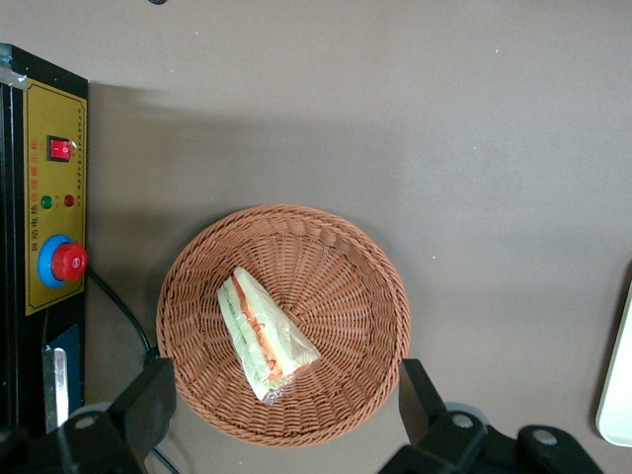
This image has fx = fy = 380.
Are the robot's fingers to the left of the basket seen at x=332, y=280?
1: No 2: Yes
2
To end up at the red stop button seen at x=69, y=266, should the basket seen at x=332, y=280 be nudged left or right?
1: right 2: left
2
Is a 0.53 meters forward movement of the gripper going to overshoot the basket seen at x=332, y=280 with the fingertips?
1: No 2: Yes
2
